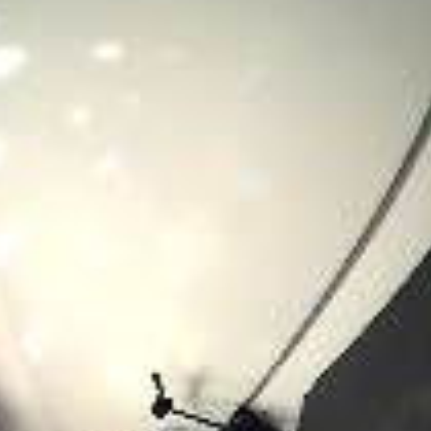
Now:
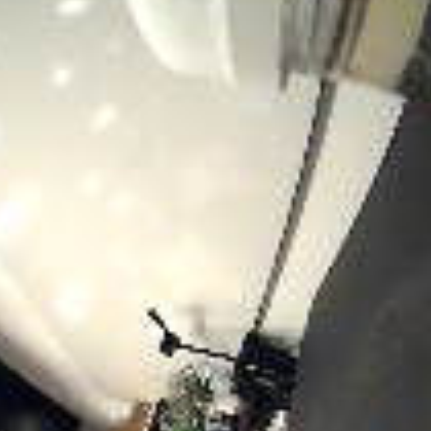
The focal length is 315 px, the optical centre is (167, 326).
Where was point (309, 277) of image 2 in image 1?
[316, 361]
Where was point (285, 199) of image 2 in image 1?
[316, 287]
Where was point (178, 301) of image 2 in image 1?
[179, 367]
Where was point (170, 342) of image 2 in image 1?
[162, 405]
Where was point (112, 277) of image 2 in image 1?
[118, 331]
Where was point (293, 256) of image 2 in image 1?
[306, 341]
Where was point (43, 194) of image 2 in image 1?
[75, 238]
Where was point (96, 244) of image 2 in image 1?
[114, 297]
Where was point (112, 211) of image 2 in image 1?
[145, 271]
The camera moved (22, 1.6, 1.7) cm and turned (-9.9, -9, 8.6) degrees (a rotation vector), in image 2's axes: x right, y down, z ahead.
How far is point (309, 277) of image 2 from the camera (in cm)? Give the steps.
In image 1: (316, 361)
Lens distortion: too large to triangulate
Estimated depth: about 88.7 cm
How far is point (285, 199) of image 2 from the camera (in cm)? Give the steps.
In image 1: (316, 287)
Lens distortion: too large to triangulate
Estimated depth: about 70.7 cm
